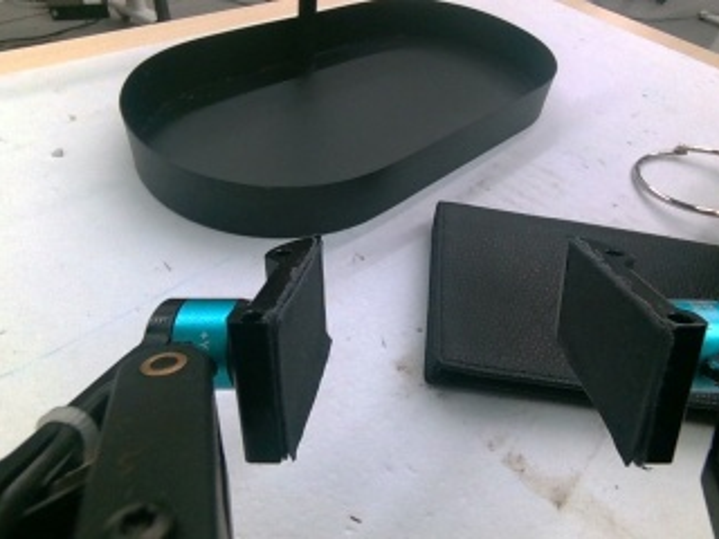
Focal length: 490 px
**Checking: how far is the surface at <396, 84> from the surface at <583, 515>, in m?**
0.288 m.

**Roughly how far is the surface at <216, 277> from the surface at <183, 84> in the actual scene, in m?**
0.146 m.

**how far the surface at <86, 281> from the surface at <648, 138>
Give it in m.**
0.351 m.

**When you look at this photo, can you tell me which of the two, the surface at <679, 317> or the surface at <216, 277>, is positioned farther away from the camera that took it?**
The surface at <216, 277>.

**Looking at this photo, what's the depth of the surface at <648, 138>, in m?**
0.329 m.

